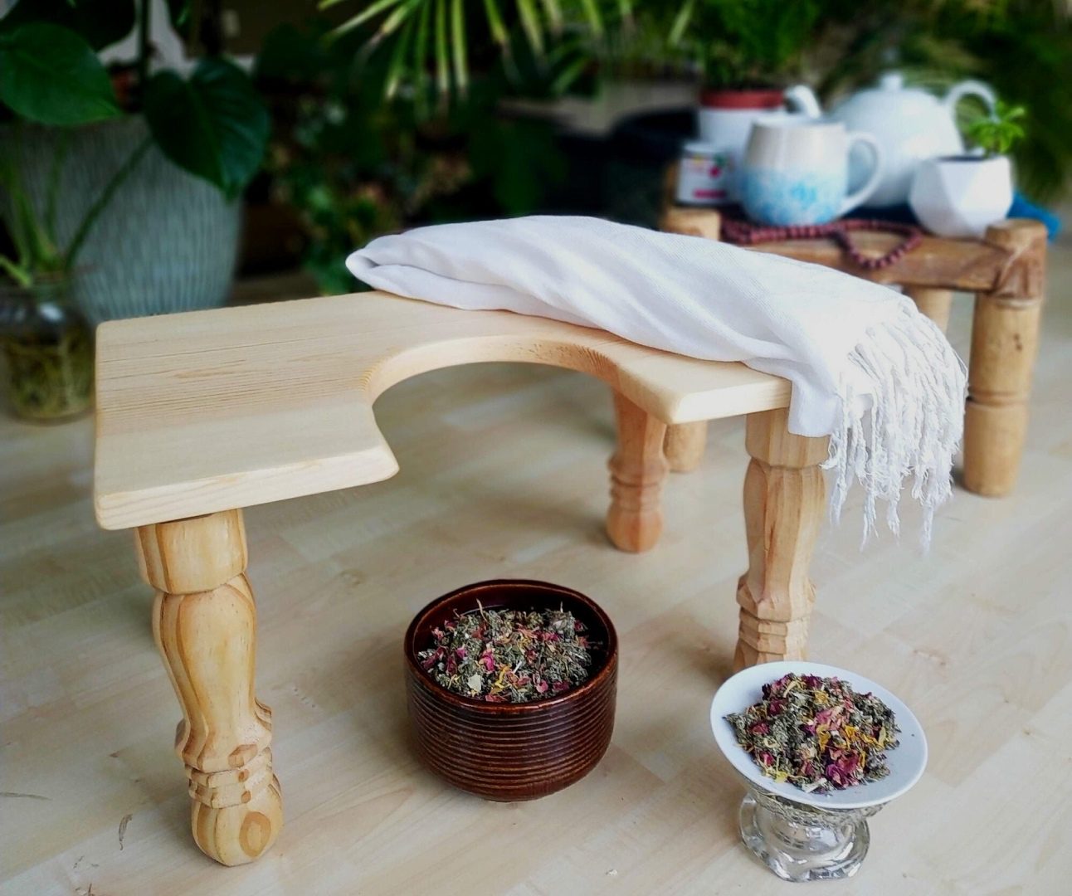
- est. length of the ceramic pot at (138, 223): 34 cm
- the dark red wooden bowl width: 16 cm
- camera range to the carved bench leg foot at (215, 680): 108 cm
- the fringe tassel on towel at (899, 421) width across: 9 cm
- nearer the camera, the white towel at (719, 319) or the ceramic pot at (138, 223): the white towel
